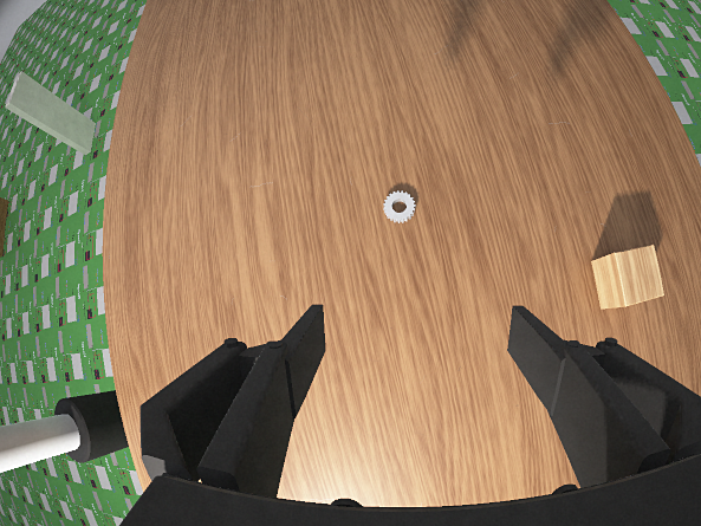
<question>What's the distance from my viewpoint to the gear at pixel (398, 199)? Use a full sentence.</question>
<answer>The camera is separated from the gear at pixel (398, 199) by 32.0 cm.</answer>
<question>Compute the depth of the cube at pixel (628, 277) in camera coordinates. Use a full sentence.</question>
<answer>The cube at pixel (628, 277) is at a depth of 23.2 cm.</answer>
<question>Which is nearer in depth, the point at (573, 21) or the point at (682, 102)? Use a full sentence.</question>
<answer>Of the point at (573, 21) and the point at (682, 102), the shallower in depth is the point at (573, 21).</answer>
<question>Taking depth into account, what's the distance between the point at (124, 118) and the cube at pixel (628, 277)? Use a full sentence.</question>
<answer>distance from the point at (124, 118) to the cube at pixel (628, 277) is roughly 63.8 cm</answer>
